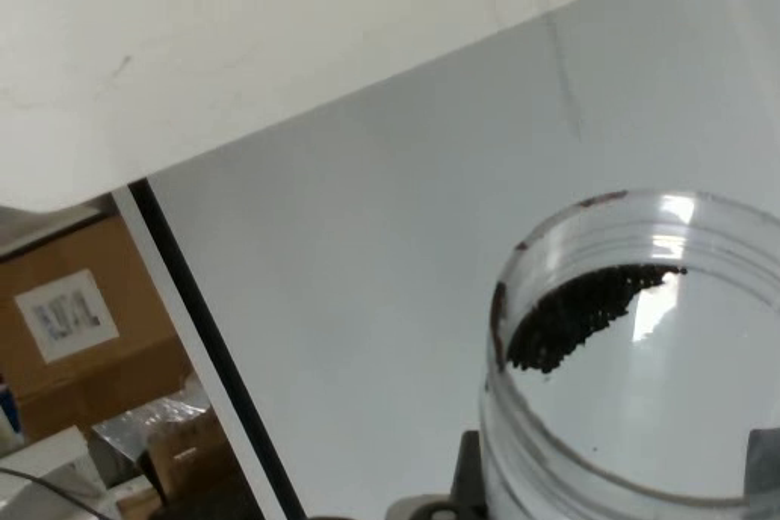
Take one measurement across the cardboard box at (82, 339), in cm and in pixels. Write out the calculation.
Actual size ~ 22.5 cm
Endpoints: (44, 246), (114, 415)
Size in the image = sqrt((114 - 44)**2 + (415 - 246)**2) = 183 px
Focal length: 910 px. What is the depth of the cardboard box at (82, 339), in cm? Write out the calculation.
Depth = focal length * actual size / size in the image = 910 * 22.5 / 183 = 111.9 cm
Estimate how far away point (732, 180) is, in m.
0.989
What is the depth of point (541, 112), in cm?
100.3
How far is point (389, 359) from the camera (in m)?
1.052
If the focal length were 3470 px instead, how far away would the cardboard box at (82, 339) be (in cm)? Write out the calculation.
Depth = focal length * actual size / size in the image = 3470 * 22.5 / 183 = 426.6 cm
